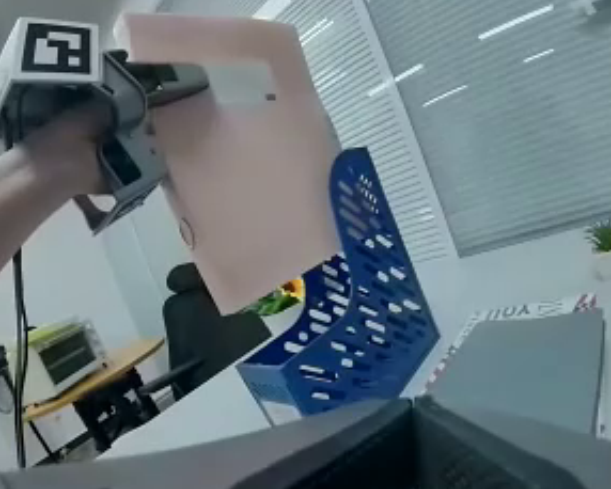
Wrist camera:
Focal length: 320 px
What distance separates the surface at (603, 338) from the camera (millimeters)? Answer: 192 mm
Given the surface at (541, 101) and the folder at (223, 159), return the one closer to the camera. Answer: the folder at (223, 159)
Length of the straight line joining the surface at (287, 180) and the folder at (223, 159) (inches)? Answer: 3 in
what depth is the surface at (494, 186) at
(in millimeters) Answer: 703 mm
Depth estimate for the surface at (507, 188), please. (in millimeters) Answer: 682 mm
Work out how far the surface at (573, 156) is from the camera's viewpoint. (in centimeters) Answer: 55 cm
